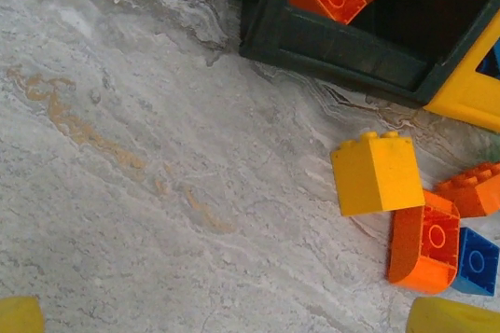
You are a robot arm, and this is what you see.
Starting from the middle of the photo, should the arm slide left or right to avoid the yellow bin located at (x=474, y=98)? left
Would the yellow bin located at (x=474, y=98) get closer to the centre if the camera's view shifted right? yes
